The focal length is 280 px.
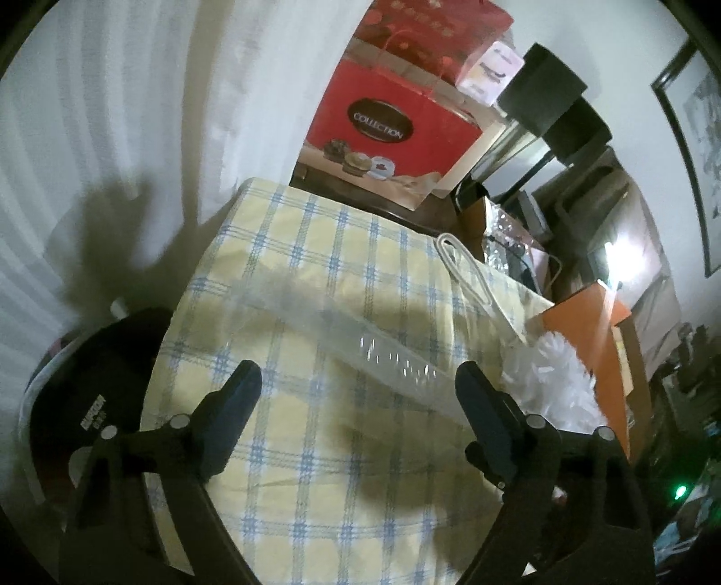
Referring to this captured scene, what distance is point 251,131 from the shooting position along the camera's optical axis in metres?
0.17

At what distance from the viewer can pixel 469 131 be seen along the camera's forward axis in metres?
0.39

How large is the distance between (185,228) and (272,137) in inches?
5.66

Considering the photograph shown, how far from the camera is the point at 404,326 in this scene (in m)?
0.21

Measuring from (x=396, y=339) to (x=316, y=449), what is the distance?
0.10 m

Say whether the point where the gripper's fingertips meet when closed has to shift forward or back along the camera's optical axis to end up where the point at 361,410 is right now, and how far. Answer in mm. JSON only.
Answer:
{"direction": "forward", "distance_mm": 33}

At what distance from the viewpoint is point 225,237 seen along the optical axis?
7.06 inches

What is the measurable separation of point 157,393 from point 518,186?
106.0 cm

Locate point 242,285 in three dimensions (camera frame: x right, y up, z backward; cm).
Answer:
(-7.5, 0.4, -17.0)

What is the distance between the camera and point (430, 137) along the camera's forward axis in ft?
1.38

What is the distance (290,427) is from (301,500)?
46 mm

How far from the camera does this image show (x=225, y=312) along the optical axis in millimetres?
157

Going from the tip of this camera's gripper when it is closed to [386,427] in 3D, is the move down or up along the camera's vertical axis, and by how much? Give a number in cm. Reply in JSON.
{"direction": "down", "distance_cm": 5.4}

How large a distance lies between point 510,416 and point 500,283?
249 millimetres

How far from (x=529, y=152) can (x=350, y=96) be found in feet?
2.60

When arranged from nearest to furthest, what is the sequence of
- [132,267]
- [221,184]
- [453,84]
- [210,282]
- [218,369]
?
[218,369], [210,282], [221,184], [132,267], [453,84]

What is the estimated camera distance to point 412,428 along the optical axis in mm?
171

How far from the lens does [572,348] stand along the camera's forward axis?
18.1 centimetres

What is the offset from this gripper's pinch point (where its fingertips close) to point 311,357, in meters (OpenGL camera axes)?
(-0.029, -0.006, -0.037)

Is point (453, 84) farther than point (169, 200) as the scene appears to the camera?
Yes

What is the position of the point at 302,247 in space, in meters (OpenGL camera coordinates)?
(-0.041, 0.032, -0.202)

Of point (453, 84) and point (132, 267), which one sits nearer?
point (132, 267)

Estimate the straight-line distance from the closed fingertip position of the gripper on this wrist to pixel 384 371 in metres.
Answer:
0.06

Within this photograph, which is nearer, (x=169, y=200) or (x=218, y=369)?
(x=218, y=369)

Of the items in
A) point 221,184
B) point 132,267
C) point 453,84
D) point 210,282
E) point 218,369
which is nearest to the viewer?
point 218,369

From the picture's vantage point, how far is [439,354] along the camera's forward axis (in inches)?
8.18

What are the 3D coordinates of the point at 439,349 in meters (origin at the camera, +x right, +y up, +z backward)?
(0.064, -0.046, -0.210)
